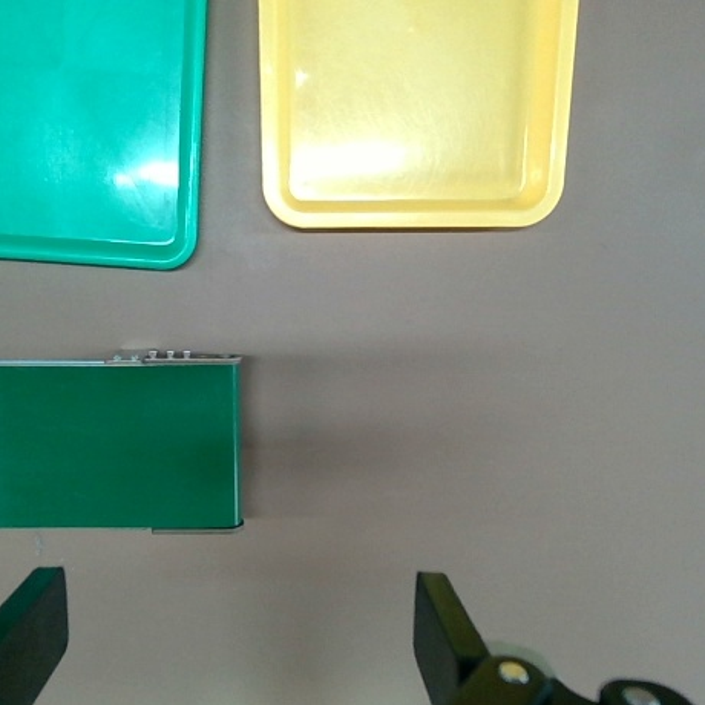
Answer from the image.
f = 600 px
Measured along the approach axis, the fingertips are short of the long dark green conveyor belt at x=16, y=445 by 35.0 centimetres.
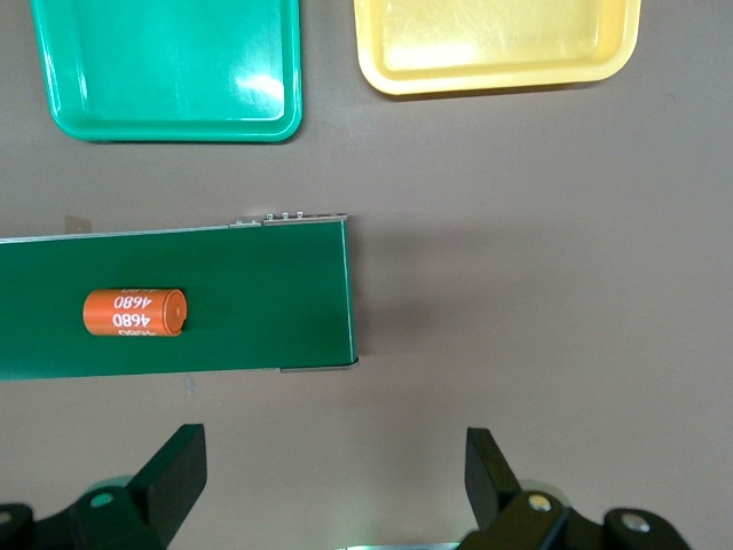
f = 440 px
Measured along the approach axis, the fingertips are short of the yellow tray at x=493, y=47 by 31.0 centimetres.
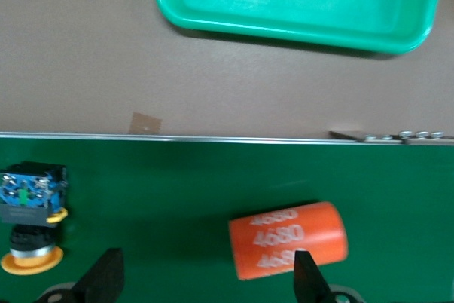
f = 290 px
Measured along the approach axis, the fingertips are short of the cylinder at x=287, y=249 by 4.6 centimetres.
